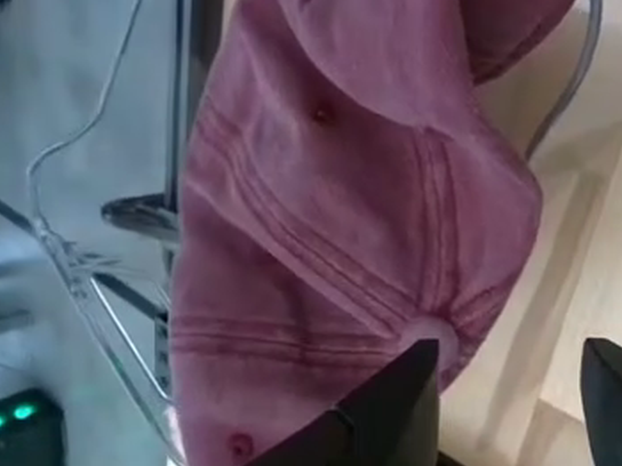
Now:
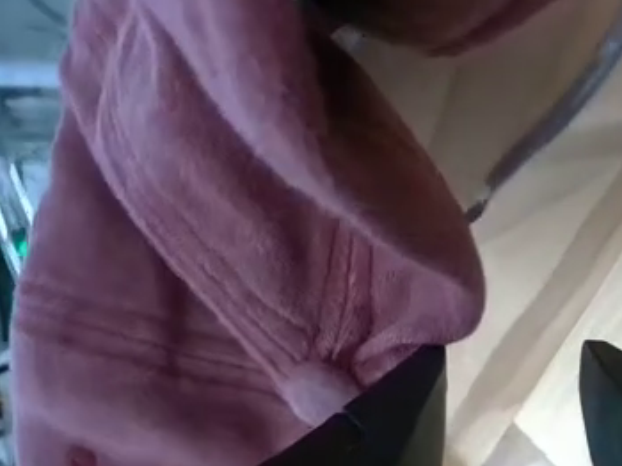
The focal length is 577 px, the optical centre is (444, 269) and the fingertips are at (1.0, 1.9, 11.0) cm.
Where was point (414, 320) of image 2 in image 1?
[490, 270]
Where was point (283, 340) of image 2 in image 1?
[396, 306]
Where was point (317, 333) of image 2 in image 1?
[420, 298]
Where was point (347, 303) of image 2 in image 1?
[441, 270]
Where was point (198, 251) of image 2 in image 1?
[329, 254]
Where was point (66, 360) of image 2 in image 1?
[226, 364]
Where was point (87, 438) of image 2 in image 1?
[244, 423]
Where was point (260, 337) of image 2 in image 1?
[379, 308]
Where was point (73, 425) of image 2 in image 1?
[234, 415]
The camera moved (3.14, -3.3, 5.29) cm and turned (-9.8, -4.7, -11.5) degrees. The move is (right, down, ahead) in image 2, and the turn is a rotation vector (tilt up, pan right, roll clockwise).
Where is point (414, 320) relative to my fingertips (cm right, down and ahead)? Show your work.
Same point in image 1: (490, 270)
Lens distortion: small
With the camera's turn undone = (490, 270) rotated by (9.8, 4.7, 11.5) degrees = (548, 185)
Disparity in y = 185 − 320 = -135 px
Pixels from centre = 185 − 269 = -84 px
Depth = (focal length × move down − pixels from centre × move ahead) / disparity = (577 × (-3.3) − (-84) × 5.29) / (-135) = (-1904.1 − (-444.36)) / (-135) = -1459.74 / (-135) = 10.8 cm
Right of the camera = (x − centre x) × depth / focal length = (414 − 444) × 10.8 / 577 = -0.6 cm
Down from the camera = (y − centre y) × depth / focal length = (320 − 269) × 10.8 / 577 = 1.0 cm
From the fingertips = (right, down, depth) − fingertips = (-0.6, 1.0, 10.8) − (1.0, 1.9, 11.0) = (-1.6, -0.9, -0.2) cm
Between the fingers? yes
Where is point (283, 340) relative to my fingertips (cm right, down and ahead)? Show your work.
Same point in image 1: (396, 306)
Lens distortion: small
With the camera's turn undone = (396, 306) rotated by (9.8, 4.7, 11.5) degrees = (447, 202)
Disparity in x = 447 − 283 = 164 px
Pixels from centre = 447 − 444 = 3 px
Depth = (focal length × move right − pixels from centre × move ahead) / disparity = (577 × 3.14 − 3 × 5.29) / 164 = (1811.78 − 15.87) / 164 = 1795.91 / 164 = 11.0 cm
Right of the camera = (x − centre x) × depth / focal length = (283 − 444) × 11.0 / 577 = -3.1 cm
Down from the camera = (y − centre y) × depth / focal length = (340 − 269) × 11.0 / 577 = 1.4 cm
From the fingertips = (right, down, depth) − fingertips = (-3.1, 1.4, 11.0) − (1.0, 1.9, 11.0) = (-4.1, -0.5, 0.0) cm
Between the fingers? maybe
